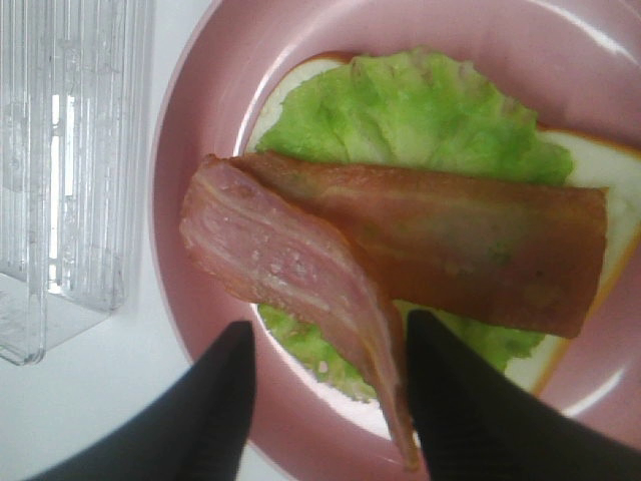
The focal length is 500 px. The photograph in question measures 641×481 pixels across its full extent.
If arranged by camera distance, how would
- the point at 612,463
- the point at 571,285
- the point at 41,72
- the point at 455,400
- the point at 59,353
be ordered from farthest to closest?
the point at 59,353 → the point at 41,72 → the point at 571,285 → the point at 455,400 → the point at 612,463

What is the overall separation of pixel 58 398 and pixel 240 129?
0.214 meters

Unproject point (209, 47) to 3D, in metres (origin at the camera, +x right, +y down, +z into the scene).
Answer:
(-0.042, -0.065, 0.189)

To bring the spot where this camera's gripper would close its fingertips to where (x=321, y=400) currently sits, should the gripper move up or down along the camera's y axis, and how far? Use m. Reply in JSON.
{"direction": "down", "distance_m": 0.042}

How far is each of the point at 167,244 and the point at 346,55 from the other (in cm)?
10.4

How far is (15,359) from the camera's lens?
0.742 feet

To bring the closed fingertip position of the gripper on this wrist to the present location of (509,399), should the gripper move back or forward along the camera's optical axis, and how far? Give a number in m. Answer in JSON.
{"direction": "back", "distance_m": 0.040}

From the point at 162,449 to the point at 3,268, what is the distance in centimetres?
29.4

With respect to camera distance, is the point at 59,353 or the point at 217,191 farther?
the point at 59,353

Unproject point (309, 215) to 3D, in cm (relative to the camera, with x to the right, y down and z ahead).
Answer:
(-0.4, -0.2, 16.6)

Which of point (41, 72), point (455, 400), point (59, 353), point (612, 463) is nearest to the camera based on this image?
point (612, 463)

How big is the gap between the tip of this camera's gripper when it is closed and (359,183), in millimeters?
63

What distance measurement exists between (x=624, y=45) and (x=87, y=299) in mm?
267

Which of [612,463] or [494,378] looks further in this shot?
[494,378]

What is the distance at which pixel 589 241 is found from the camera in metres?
0.135

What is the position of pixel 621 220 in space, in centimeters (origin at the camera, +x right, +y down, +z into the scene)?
(8.1, 0.0, 13.7)

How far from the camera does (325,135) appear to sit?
17.1 centimetres

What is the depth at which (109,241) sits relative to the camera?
0.867 feet

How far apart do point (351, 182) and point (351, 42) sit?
0.181 feet

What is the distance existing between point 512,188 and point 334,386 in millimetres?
92

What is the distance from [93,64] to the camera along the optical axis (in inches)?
9.92

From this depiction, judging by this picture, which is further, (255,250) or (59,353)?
(59,353)

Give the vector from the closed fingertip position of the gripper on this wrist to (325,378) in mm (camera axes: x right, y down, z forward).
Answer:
(1, 25, 61)

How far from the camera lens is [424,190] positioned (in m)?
0.155

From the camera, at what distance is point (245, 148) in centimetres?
19.7

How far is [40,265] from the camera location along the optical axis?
0.290 metres

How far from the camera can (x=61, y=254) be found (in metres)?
0.281
